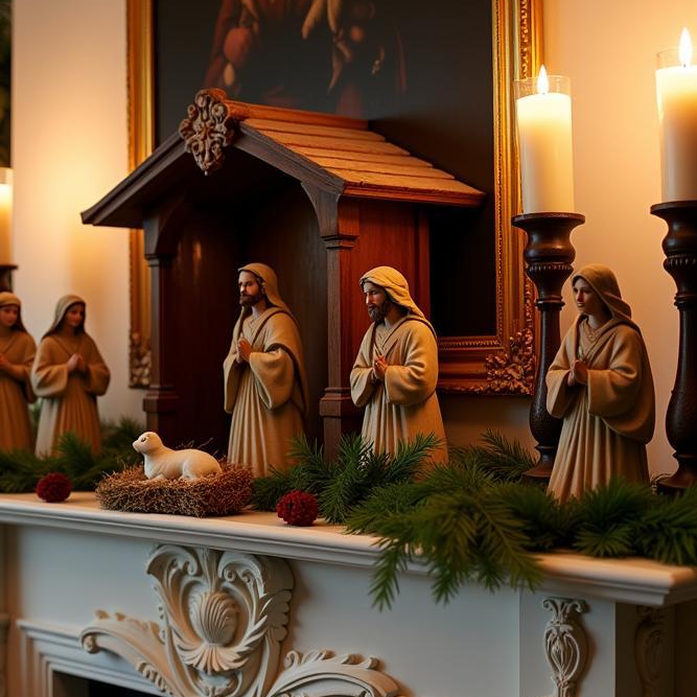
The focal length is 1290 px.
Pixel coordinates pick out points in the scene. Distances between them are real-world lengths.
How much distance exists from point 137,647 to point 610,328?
104 centimetres

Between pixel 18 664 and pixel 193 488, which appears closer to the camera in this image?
pixel 193 488

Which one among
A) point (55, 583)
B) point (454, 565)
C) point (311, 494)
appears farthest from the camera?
point (55, 583)

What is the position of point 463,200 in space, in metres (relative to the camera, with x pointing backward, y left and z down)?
(-2.03, -0.18, -0.23)

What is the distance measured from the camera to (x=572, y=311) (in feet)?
6.35

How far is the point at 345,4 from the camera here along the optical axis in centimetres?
227

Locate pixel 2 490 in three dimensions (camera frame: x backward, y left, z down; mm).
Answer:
(-2355, 630, 258)

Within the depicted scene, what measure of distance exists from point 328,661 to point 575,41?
3.26 ft

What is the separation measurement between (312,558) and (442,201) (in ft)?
1.98

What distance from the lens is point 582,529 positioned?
1.54 m

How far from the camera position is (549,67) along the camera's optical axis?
1.98m

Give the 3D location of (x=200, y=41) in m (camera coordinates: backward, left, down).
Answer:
(-2.57, 0.30, -0.62)

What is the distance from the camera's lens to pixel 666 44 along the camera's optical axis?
1.83 m

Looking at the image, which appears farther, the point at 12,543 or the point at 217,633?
the point at 12,543

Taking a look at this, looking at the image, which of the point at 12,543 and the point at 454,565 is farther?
the point at 12,543

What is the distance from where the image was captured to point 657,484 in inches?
63.2

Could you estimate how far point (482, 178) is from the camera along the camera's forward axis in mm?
2059

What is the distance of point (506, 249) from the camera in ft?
6.60

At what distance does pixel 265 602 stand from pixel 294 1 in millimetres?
1098

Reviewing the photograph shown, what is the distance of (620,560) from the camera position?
148 cm

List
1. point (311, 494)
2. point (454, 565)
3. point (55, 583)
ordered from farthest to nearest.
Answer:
1. point (55, 583)
2. point (311, 494)
3. point (454, 565)

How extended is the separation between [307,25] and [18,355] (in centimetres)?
84

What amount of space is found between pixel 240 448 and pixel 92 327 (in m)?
0.86
